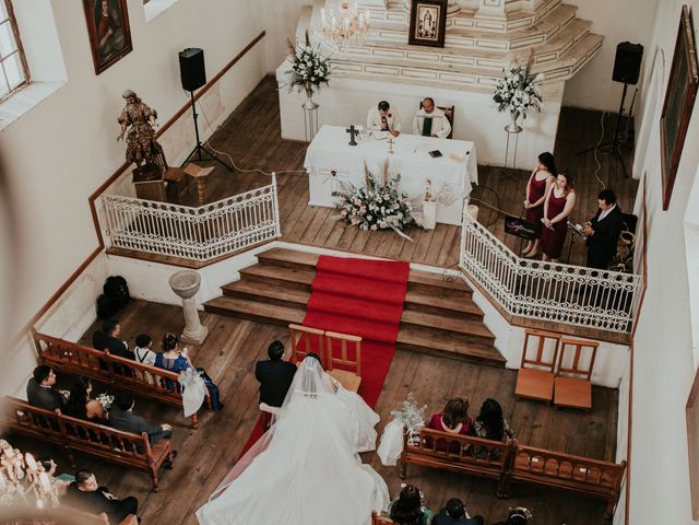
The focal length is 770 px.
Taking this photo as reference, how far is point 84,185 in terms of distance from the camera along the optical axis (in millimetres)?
9906

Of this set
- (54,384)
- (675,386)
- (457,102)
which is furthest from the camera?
(457,102)

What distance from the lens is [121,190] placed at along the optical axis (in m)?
10.8

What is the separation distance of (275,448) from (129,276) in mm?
3982

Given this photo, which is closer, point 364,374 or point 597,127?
point 364,374

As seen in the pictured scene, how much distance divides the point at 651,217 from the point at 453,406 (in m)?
3.11

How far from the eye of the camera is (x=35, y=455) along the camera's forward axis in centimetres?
862

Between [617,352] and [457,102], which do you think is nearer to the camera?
[617,352]

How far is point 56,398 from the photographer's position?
8367mm

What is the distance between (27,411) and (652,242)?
273 inches

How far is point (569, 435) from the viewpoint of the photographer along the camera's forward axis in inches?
343

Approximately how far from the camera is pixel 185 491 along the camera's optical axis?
8.19 metres

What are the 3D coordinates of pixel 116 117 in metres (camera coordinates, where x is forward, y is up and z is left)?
(10.40, 1.95, 3.15)

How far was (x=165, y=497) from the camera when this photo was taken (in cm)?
814

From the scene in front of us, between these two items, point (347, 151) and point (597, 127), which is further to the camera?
point (597, 127)

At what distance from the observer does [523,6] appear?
12.1 metres

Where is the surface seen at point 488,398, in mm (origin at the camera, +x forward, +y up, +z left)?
(8555, -1511, -1547)

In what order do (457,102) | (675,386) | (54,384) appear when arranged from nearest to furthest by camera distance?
1. (675,386)
2. (54,384)
3. (457,102)

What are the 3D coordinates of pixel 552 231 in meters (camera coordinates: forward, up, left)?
(9.52, 0.38, -2.50)

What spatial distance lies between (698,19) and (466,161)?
3.78 metres

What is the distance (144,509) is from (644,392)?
5.13m

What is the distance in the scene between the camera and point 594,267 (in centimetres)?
928

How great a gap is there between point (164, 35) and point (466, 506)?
788 cm
